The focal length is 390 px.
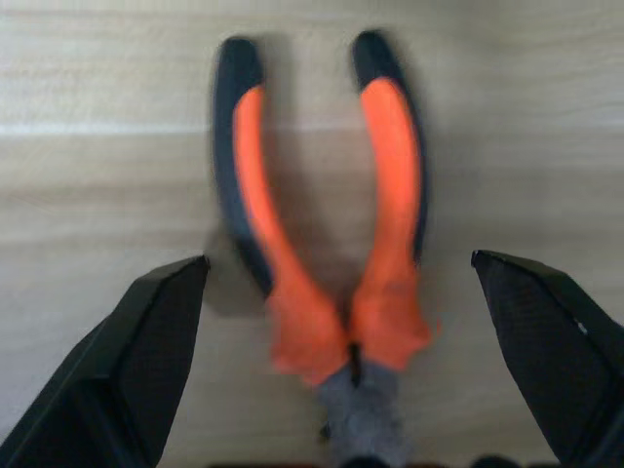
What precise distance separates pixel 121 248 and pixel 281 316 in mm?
48

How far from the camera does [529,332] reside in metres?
0.080

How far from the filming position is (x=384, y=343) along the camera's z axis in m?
0.098

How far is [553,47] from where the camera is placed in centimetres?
12.6

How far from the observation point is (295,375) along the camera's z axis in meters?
0.107

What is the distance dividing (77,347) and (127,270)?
0.040 meters

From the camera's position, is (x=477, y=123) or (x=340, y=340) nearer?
(x=340, y=340)

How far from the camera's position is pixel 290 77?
11.2 cm

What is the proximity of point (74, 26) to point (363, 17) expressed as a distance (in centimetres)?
8.3

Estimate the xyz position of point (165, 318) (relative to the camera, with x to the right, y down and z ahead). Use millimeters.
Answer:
(-28, 17, 76)

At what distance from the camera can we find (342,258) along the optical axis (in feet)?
0.362

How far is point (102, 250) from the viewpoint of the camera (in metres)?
0.103

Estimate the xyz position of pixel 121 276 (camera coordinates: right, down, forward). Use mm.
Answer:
(-50, 11, 103)

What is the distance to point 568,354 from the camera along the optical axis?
0.068 m

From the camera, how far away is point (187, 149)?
0.352 ft

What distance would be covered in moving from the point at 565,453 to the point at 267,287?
6.7cm

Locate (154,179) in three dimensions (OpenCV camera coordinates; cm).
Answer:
(-4.2, -1.5, 10.6)

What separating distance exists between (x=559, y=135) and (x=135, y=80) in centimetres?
13.2

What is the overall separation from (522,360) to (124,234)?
4.03 inches
